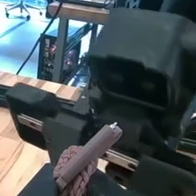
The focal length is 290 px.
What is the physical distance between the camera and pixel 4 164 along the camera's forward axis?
487 mm

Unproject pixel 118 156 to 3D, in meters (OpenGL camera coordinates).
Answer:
(0.012, -0.036, -0.184)

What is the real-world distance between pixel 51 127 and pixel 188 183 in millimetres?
84

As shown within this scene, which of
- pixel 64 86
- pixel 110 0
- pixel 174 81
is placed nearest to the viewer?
pixel 174 81

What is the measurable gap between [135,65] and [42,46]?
8.233ft

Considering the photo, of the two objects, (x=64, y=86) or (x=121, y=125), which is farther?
(x=64, y=86)

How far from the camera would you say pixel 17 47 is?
11.116ft

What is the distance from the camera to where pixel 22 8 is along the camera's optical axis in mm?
4493

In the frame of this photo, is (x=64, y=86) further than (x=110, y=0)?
No

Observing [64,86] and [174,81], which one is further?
[64,86]

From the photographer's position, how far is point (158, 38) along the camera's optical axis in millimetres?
156

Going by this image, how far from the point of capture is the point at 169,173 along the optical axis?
15.7 centimetres

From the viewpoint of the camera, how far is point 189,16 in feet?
0.64

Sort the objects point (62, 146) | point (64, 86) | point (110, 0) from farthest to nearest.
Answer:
point (110, 0)
point (64, 86)
point (62, 146)

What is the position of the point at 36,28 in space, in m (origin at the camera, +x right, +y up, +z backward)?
(-0.888, 0.991, -4.173)

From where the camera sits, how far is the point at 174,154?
178 mm

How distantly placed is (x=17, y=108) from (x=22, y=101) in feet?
0.04

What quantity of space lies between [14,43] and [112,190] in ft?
11.95

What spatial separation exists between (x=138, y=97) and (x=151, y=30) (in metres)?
0.04

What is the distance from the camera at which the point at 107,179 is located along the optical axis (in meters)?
0.09

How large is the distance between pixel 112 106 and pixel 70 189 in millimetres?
104

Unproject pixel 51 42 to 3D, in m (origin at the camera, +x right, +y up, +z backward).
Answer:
(-0.404, 0.479, -2.527)

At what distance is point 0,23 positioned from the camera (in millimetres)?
4202
